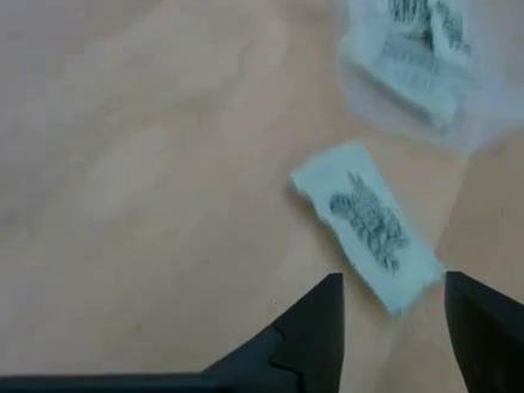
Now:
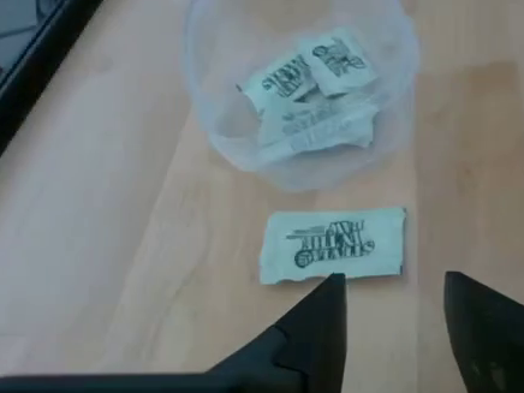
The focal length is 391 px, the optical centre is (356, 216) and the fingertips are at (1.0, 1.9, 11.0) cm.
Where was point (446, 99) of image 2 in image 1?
[510, 144]
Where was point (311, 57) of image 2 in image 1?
[435, 6]
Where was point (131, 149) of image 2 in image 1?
out of view
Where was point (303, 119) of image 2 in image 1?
[401, 53]
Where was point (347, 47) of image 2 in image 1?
[462, 26]
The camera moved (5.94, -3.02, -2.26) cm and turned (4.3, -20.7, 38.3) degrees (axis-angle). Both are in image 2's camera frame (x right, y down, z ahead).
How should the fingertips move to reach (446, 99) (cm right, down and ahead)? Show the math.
In image 1: (510, 144)
Lens distortion: small
Without the rotation = (510, 144) rotated by (-4.3, 20.7, -38.3) degrees = (599, 16)
Parallax in x = 599 - 446 = 153 px
Pixels from centre = 599 - 356 = 243 px
Depth = (focal length * move right - pixels from centre * move ahead) / parallax = (391 * 5.94 - 243 * (-2.26)) / 153 = (2322.54 - (-549.18)) / 153 = 2871.72 / 153 = 18.8 cm
Right of the camera = (x - centre x) * depth / focal length = (446 - 356) * 18.8 / 391 = 4.3 cm
Down from the camera = (y - centre y) * depth / focal length = (99 - 216) * 18.8 / 391 = -5.6 cm
From the fingertips = (right, down, depth) - fingertips = (4.3, -5.6, 18.8) - (1.0, 1.9, 11.0) = (3.3, -7.5, 7.8) cm
If I closed now, would that point be between the fingertips? no
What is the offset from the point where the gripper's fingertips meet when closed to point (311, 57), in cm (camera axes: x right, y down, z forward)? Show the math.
In image 1: (435, 6)
Lens distortion: small
Without the rotation = (435, 6) rotated by (-4.3, 20.7, -38.3) degrees = (428, -23)
Parallax in x = 428 - 311 = 117 px
Pixels from centre = 428 - 356 = 72 px
Depth = (focal length * move right - pixels from centre * move ahead) / parallax = (391 * 5.94 - 72 * (-2.26)) / 117 = (2322.54 - (-162.72)) / 117 = 2485.26 / 117 = 21.2 cm
Right of the camera = (x - centre x) * depth / focal length = (311 - 356) * 21.2 / 391 = -2.4 cm
Down from the camera = (y - centre y) * depth / focal length = (57 - 216) * 21.2 / 391 = -8.6 cm
From the fingertips = (right, down, depth) - fingertips = (-2.4, -8.6, 21.2) - (1.0, 1.9, 11.0) = (-3.4, -10.5, 10.2) cm
If I closed now, would that point be between the fingertips? no
